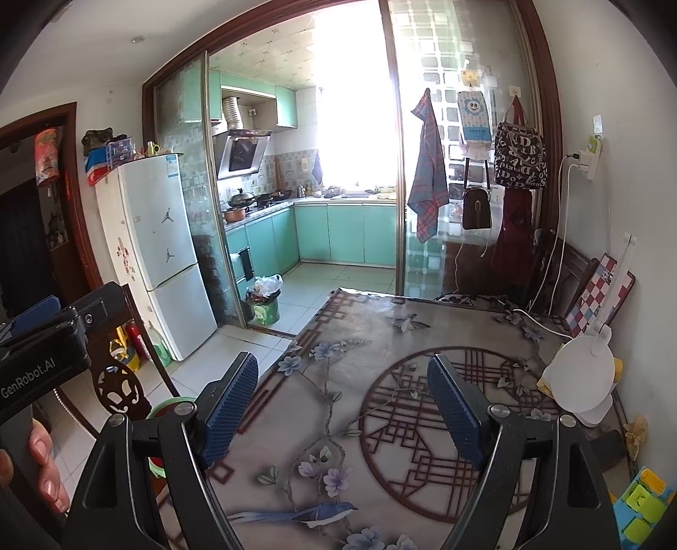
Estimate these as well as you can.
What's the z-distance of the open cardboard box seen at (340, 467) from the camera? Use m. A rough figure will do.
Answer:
not in the image
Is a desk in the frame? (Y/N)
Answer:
Y
